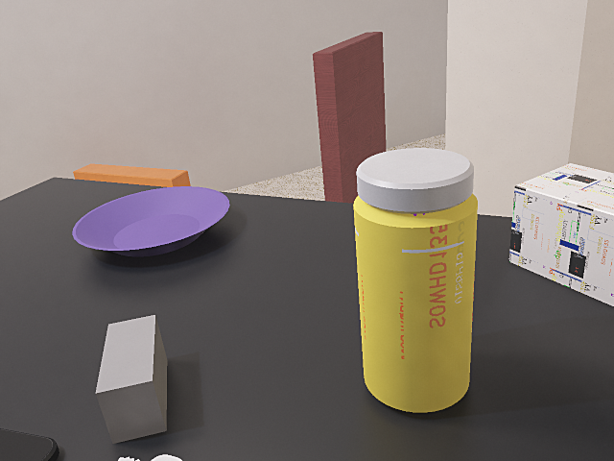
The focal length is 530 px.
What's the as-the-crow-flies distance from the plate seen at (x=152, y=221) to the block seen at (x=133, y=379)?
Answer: 30.9 cm
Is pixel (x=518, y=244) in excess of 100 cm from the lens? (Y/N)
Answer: N
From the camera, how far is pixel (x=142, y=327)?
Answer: 33.8 cm
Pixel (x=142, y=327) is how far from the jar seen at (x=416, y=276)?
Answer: 18.1 cm
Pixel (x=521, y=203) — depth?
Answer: 41.2 cm
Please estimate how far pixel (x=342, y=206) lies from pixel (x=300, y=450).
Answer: 32.7 cm
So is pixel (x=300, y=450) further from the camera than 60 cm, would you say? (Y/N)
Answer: N
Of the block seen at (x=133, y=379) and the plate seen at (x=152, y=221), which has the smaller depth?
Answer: the block
